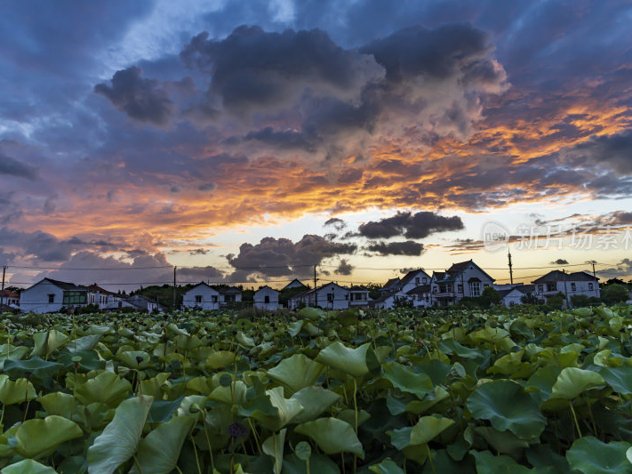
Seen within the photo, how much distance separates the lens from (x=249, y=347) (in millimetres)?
2945

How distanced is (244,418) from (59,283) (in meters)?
67.2

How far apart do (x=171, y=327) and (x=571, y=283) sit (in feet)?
257

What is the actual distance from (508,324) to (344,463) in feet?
8.82

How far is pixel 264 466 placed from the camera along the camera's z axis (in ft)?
4.20

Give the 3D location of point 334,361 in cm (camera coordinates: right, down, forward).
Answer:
(6, 42, 143)

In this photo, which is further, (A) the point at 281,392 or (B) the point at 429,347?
(B) the point at 429,347

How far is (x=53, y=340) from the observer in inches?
96.5

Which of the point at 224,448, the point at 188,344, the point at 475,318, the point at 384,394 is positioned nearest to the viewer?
the point at 224,448

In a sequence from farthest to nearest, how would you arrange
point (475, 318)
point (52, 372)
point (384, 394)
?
point (475, 318) → point (52, 372) → point (384, 394)

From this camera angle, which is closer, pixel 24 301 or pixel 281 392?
pixel 281 392

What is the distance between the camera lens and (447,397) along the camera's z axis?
1.41m

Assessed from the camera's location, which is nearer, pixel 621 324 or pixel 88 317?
pixel 621 324

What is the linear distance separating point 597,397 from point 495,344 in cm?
96

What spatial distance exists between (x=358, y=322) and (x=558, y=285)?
77079 mm

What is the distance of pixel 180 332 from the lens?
3.06 meters

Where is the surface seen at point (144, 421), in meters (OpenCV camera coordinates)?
(-0.49, 0.53, 1.24)

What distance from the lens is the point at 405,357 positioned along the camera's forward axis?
84.6 inches

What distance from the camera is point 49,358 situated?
261 cm

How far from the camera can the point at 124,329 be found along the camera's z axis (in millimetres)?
3709

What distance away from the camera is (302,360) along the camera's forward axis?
4.85 ft

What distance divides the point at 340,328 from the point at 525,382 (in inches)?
76.3

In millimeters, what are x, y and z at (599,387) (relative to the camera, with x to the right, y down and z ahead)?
(954, 506, 1426)
